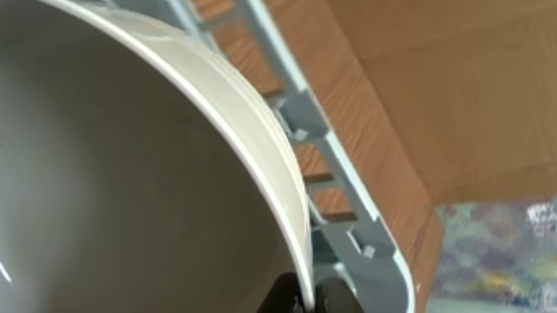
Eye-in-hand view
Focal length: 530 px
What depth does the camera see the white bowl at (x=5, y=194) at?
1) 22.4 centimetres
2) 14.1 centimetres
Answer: 2) 14.1 centimetres
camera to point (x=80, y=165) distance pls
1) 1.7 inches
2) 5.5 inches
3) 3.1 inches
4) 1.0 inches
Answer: 2) 5.5 inches
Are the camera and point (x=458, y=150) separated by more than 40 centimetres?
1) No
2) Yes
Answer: 2) Yes
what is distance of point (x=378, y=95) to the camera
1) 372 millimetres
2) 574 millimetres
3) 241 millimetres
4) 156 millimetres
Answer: 2) 574 millimetres
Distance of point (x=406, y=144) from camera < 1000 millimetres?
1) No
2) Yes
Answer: 2) Yes
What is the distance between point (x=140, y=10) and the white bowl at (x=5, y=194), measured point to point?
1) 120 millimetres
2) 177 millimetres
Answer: 2) 177 millimetres
